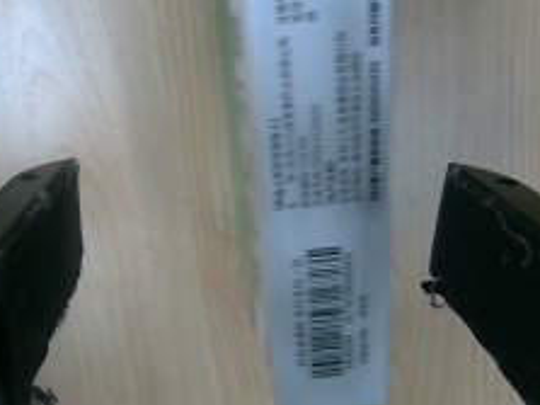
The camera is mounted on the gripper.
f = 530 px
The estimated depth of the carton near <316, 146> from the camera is one hundred twelve millimetres.
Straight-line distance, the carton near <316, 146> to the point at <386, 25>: twenty-seven millimetres.
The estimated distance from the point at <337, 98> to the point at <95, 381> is one hundred ninety-three millimetres.
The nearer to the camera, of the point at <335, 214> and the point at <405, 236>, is the point at <335, 214>.
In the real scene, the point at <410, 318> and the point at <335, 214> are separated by one hundred fifty-two millimetres, point to point.
